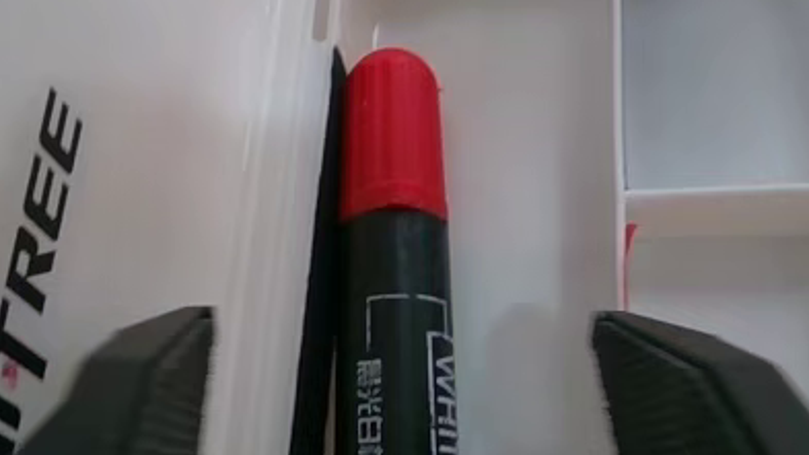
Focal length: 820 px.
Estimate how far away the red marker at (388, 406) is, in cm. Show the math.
Actual span: about 1.8 cm
Endpoints: (336, 406), (455, 406)
Span in pixels = 455 - 336 = 119 px
Depth = focal length * actual span / span in pixels = 820 * 1.8 / 119 = 12.4 cm
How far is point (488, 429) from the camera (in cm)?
13.0
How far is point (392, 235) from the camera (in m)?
0.13
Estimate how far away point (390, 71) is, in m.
0.14
